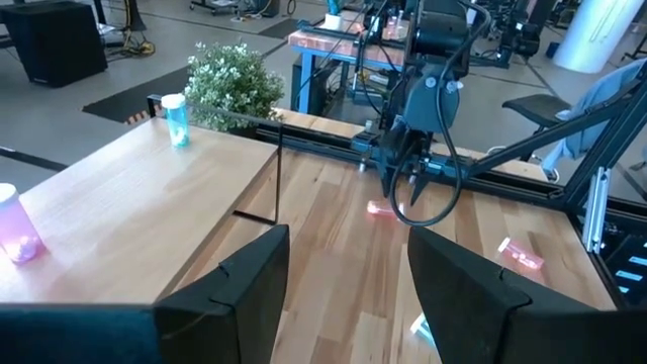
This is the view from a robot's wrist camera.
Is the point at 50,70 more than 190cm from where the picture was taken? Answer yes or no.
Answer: yes
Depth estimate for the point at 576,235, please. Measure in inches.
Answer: 23.4in
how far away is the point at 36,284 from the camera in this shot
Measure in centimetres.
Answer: 24.8cm
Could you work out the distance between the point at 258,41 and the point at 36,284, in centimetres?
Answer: 443.6cm
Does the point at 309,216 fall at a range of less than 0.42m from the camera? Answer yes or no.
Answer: no
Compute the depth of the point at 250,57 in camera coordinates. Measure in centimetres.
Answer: 56.8cm
